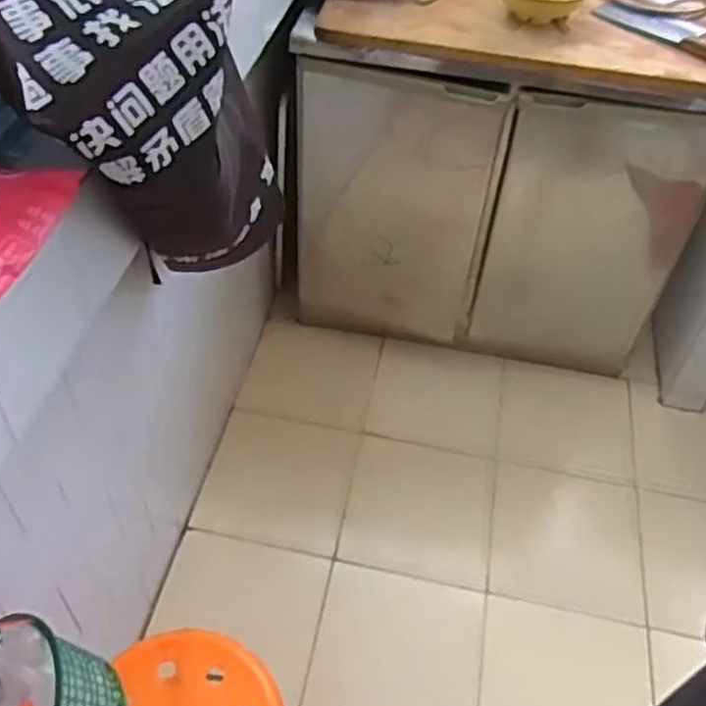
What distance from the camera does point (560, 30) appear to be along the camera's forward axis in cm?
127.4

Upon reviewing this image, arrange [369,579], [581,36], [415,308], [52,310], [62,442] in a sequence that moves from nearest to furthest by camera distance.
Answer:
[52,310] → [62,442] → [581,36] → [369,579] → [415,308]

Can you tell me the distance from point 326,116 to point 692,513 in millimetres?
1108

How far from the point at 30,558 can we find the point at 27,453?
157mm

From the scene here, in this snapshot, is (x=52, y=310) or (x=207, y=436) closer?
(x=52, y=310)

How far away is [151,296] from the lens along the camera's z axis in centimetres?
112.5

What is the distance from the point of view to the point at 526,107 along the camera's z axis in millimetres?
1288

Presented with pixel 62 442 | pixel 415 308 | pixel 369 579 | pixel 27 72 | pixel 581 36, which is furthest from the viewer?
pixel 415 308

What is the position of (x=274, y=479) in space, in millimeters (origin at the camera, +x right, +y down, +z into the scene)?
(-167, 266, 1616)

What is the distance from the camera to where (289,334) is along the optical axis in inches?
71.40

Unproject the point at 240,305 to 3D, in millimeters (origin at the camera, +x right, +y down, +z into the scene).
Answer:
(-257, -111, 1715)

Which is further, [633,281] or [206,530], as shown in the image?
[633,281]

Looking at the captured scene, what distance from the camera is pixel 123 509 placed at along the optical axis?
1156 mm

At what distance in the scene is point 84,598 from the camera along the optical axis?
42.55 inches

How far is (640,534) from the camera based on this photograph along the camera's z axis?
156.4cm

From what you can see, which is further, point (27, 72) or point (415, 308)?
point (415, 308)

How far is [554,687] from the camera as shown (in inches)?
54.71

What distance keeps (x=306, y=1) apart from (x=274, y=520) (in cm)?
100.2

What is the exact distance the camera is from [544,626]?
1.460m

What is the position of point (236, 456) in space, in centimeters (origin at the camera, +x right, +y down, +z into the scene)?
(-24.8, 21.8, 162.7)

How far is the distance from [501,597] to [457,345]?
0.558m

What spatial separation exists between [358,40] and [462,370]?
0.811 metres

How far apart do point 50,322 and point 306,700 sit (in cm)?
92.5
